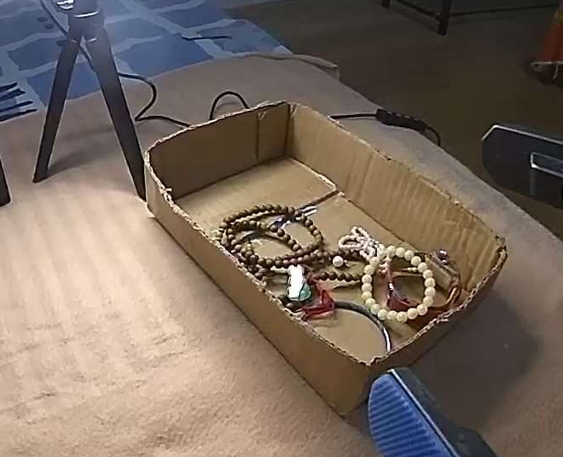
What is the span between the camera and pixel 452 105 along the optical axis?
1.406 metres

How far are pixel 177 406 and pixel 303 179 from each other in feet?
0.847

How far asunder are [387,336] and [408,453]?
27.4cm

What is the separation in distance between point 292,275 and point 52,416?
19.6cm

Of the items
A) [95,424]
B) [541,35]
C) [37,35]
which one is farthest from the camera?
[541,35]

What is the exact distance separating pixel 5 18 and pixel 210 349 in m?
0.914

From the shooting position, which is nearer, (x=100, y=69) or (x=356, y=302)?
(x=356, y=302)

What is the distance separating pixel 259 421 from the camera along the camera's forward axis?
317mm

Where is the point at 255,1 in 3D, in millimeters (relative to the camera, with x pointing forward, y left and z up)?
(1959, 70, 899)

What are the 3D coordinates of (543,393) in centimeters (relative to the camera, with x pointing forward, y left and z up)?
(34.6, -20.3, -11.9)

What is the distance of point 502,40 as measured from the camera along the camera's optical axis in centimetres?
184.5

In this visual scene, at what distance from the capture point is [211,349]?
354 mm

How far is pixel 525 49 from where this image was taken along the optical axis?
1.813 metres

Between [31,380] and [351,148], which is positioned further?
[351,148]

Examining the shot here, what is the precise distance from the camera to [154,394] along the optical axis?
1.062ft

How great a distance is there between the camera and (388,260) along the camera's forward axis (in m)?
0.397

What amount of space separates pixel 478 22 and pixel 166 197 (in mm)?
2012

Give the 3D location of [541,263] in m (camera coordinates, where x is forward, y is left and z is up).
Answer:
(0.453, -0.248, -0.032)

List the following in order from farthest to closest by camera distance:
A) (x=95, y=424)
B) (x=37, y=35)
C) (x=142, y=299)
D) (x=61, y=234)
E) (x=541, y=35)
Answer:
(x=541, y=35) > (x=37, y=35) > (x=61, y=234) > (x=142, y=299) > (x=95, y=424)

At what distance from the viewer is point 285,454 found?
302 mm

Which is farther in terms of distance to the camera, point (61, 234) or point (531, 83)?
point (531, 83)

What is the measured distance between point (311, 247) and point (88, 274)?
0.591 ft

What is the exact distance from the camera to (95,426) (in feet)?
0.983
